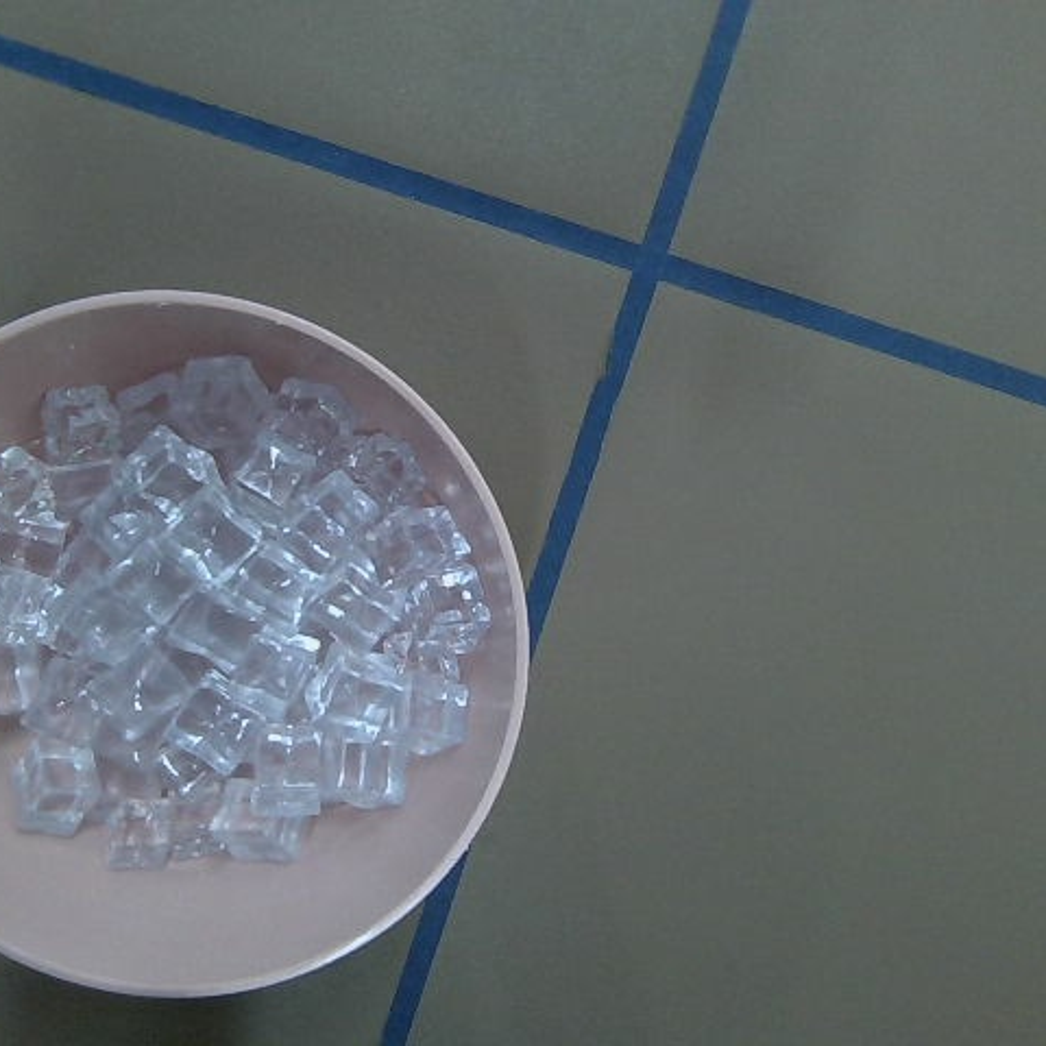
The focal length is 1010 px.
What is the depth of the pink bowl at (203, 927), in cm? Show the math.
True span ≈ 20.3 cm
Opposite edges: (167, 290), (167, 994)
Apparent span = 994 − 290 = 704 px
Depth = focal length × true span / apparent span = 1010 × 20.3 / 704 = 29.1 cm
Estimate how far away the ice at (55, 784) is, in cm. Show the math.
True span ≈ 3.0 cm
Opposite edges: (49, 834), (62, 741)
Apparent span = √((62 − 49)² + (834 − 741)²) = 94 px
Depth = focal length × true span / apparent span = 1010 × 3.0 / 94 = 32.2 cm
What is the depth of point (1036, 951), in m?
0.397
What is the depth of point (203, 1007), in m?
0.392
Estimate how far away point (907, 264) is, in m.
0.372
